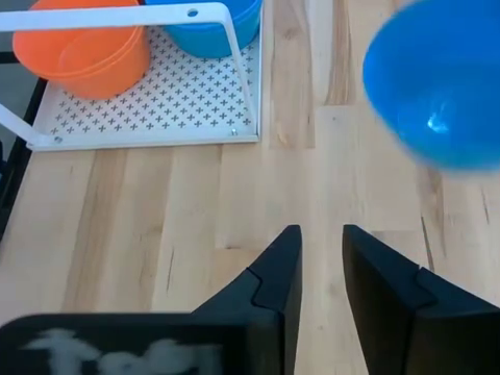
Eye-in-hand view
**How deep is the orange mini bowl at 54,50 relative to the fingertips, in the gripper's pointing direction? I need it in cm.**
approx. 26.1 centimeters

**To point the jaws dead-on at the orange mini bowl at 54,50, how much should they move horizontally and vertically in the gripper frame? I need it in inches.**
9.8 inches to the left, then 2.5 inches up

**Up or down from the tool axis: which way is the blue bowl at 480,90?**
up

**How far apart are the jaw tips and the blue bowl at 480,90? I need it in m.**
approx. 0.167 meters

